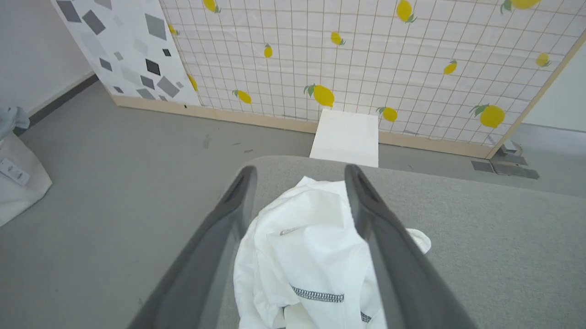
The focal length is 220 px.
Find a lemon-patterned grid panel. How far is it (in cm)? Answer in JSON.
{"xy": [366, 69], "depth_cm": 74.6}
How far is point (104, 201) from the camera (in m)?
0.84
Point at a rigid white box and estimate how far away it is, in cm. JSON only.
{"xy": [345, 137], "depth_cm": 78.8}
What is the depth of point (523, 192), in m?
0.37
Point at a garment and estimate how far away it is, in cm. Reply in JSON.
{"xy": [306, 246], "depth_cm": 24.0}
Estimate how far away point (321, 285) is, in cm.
22.6
